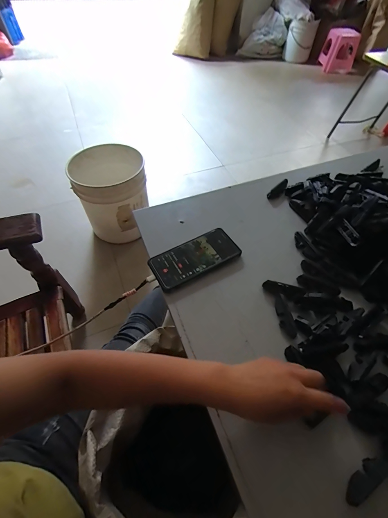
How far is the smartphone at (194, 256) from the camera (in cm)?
48.7
